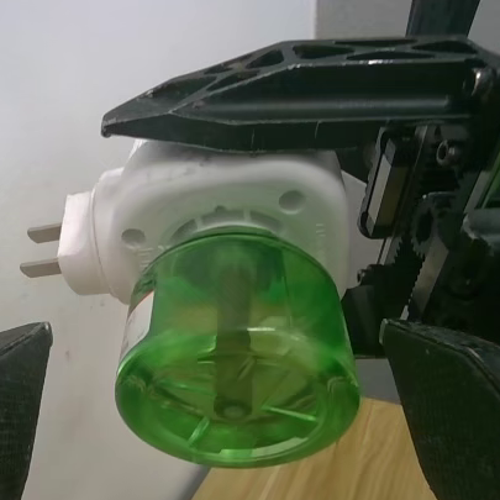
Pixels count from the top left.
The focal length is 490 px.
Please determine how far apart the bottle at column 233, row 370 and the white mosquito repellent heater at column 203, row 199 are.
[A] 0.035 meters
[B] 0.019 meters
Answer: A
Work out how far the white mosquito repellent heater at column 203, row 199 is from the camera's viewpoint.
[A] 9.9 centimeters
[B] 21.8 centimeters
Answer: A
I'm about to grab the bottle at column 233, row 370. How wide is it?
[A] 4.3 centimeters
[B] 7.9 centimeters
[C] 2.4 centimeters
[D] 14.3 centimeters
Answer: A
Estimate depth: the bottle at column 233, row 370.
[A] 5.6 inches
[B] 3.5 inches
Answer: B
